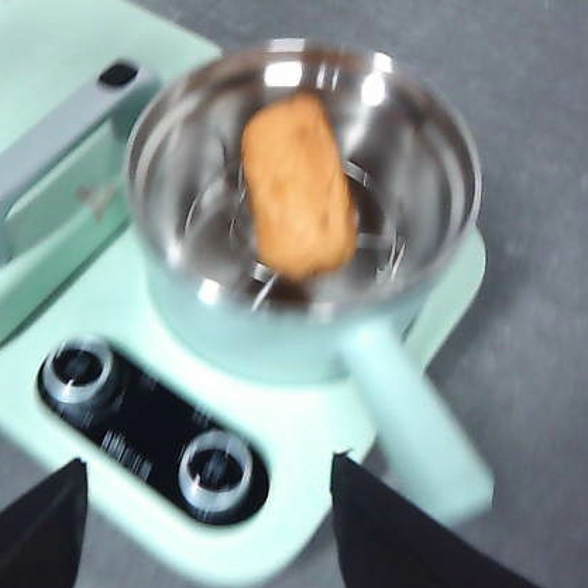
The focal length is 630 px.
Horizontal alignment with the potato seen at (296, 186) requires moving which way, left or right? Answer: right
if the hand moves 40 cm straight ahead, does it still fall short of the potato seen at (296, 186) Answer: no
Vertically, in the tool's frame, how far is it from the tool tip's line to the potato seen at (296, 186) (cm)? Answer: up by 3 cm
